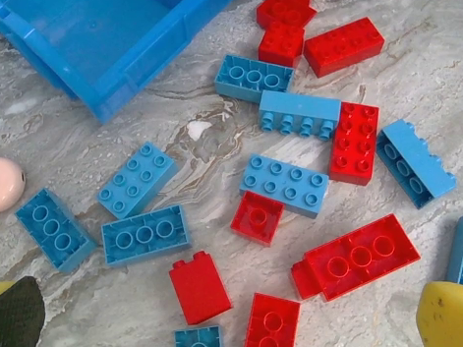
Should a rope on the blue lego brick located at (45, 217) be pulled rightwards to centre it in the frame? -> Yes.
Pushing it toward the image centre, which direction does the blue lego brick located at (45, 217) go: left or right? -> Right.
